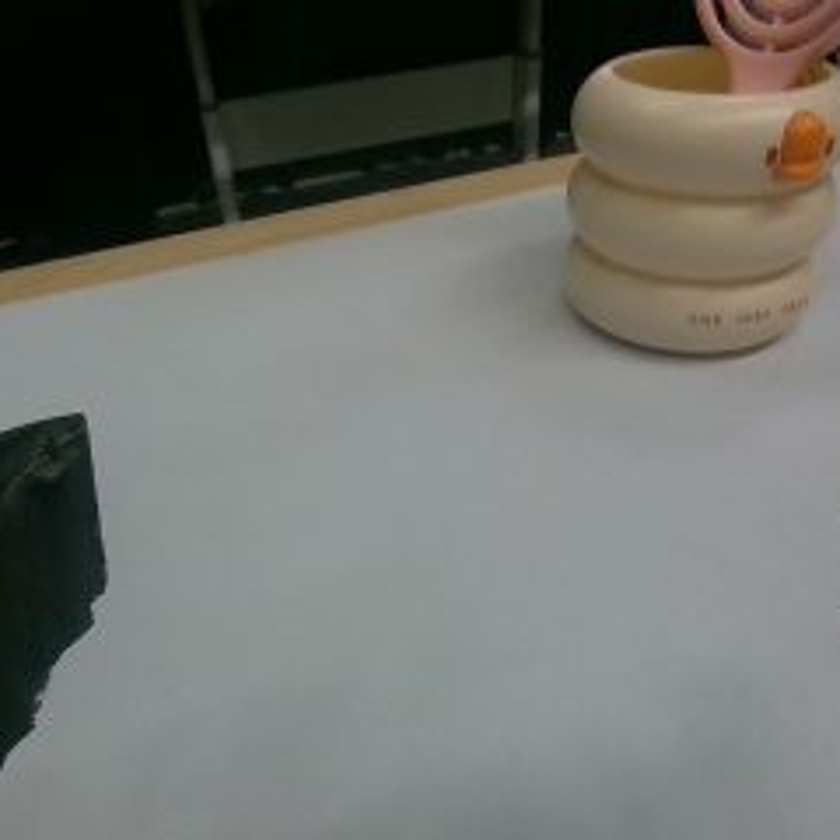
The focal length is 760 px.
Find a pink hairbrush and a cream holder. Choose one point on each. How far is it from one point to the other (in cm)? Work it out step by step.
Pink hairbrush: at (775, 36), depth ≈ 25.9 cm
Cream holder: at (698, 187), depth ≈ 26.0 cm
Gap in the image plane ≈ 5.8 cm
Depth gap = 26.0 - 25.9 = 0.1 cm
Distance = √(gap in the image plane² + depth gap²) = √(5.8² + 0.1²) = 5.8 cm
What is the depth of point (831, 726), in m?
0.18
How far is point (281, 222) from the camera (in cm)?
49.5
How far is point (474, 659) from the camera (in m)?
0.20
